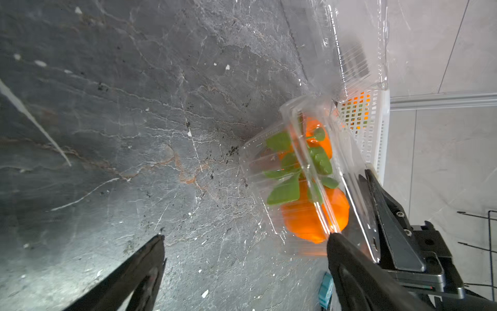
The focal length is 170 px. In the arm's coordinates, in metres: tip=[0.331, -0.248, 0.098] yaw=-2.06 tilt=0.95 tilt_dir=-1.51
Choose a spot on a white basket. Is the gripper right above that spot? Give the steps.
White basket: pixel (365, 114)
Going straight down, the gripper lands at: (174, 211)
Error right in the picture ~ 0.414 m
Error up in the picture ~ 0.113 m
Picture right, in the arm's axes = (cos(yaw), sin(yaw)) = (cos(-2.06), sin(-2.06)) = (-0.470, -0.883)
Picture up, in the arm's axes = (-sin(yaw), cos(yaw)) = (0.883, -0.470)
Move = error right * picture right + error up * picture up = 0.414 * (-0.470, -0.883) + 0.113 * (0.883, -0.470) = (-0.095, -0.419) m
New position = tip + move = (0.331, -0.248) + (-0.095, -0.419) = (0.236, -0.667) m
Distance to move = sqrt((-0.095)**2 + (-0.419)**2) = 0.430 m
Lined up (within 0.02 m)? 0.430 >= 0.02, so no
